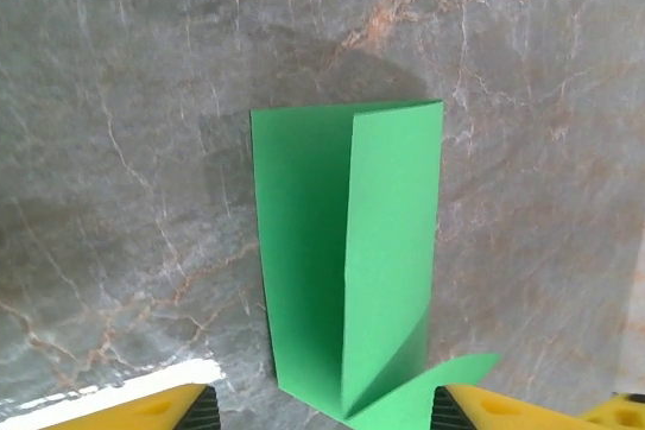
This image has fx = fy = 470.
Projected onto the approach axis, the distance from the fingertips to the thin bright green paper sheet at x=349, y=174 comes to 2.1 inches.
The alignment correction needed for the thin bright green paper sheet in the gripper frame is 0.3 inches to the right and 1.2 inches up.
